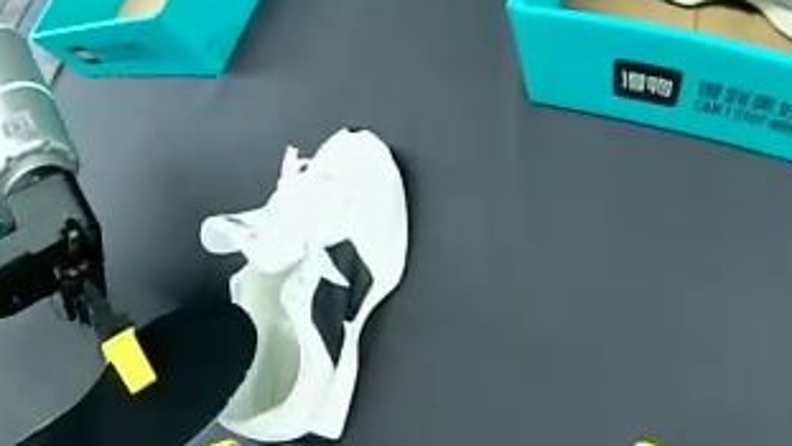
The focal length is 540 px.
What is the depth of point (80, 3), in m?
0.678
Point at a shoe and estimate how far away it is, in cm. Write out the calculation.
Pixel: (324, 248)
Edge pixels: (304, 159), (304, 434)
Size in pixels = 434 - 159 = 275 px
Real size: about 23.6 cm
Distance from the camera = focal length * real size / size in pixels = 540 * 23.6 / 275 = 46.3 cm
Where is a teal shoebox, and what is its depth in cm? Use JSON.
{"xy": [607, 49], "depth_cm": 37.6}
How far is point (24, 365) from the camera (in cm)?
62.2
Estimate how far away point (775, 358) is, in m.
0.382
